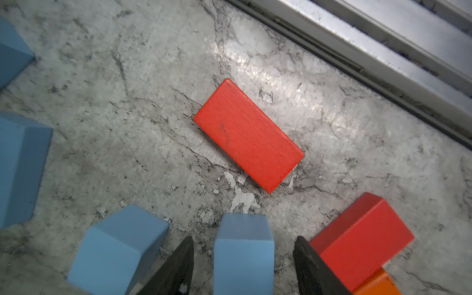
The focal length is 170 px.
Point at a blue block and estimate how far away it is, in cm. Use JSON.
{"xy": [244, 255], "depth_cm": 7.7}
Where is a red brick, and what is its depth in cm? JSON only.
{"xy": [362, 237], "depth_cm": 9.1}
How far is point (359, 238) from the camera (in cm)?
9.1
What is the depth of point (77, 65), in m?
0.101
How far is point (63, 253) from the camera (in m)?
0.107
